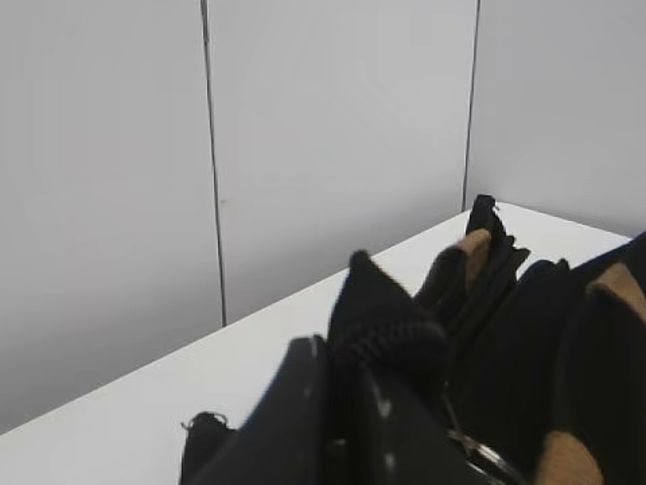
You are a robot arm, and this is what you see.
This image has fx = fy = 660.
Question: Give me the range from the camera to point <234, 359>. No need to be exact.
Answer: ~55 centimetres.

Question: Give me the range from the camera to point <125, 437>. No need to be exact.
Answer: ~47 centimetres.

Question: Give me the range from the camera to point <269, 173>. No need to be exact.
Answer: ~74 centimetres.

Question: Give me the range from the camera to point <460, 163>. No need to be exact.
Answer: ~102 centimetres.

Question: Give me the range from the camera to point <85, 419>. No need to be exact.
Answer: ~48 centimetres.

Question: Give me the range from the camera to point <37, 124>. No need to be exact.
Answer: ~54 centimetres.

